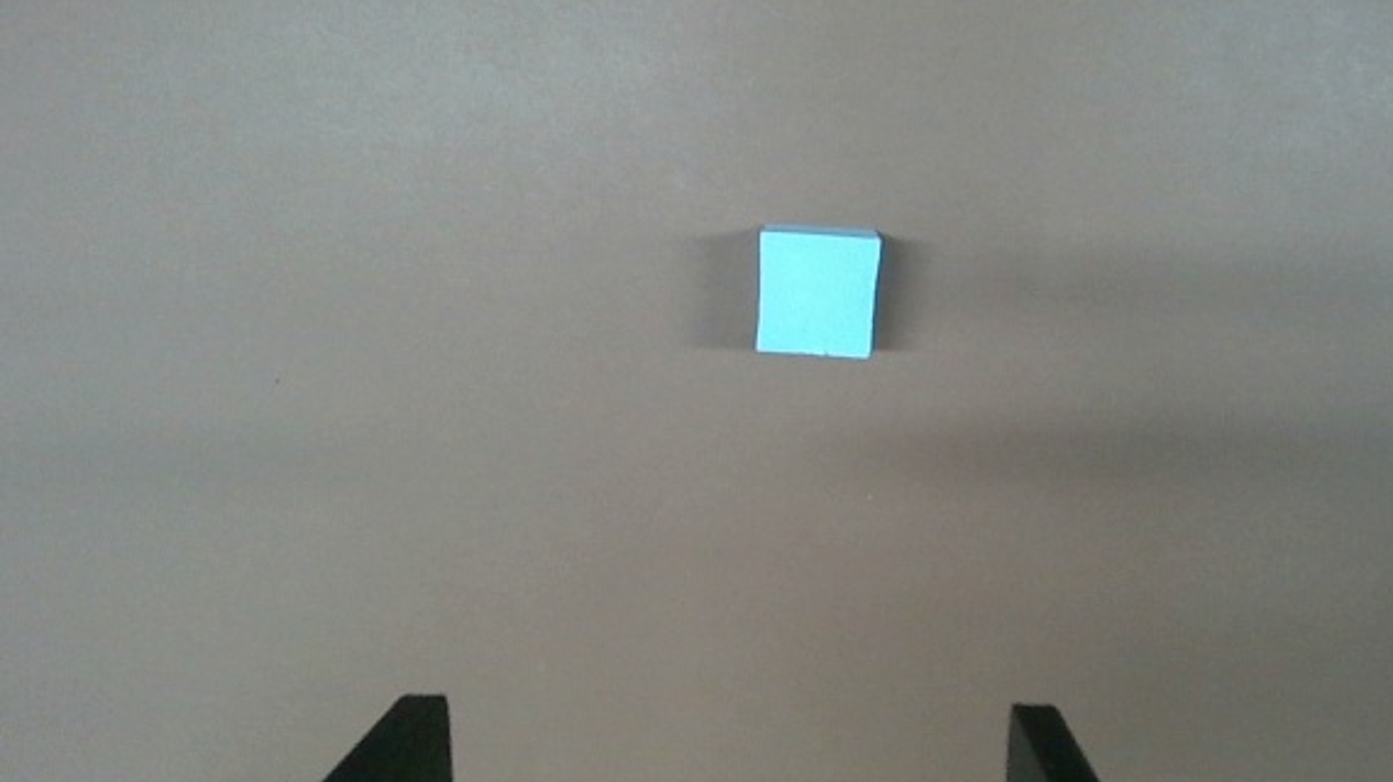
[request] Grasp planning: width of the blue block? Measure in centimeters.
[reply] 5.7
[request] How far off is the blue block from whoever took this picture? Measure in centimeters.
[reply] 47.0
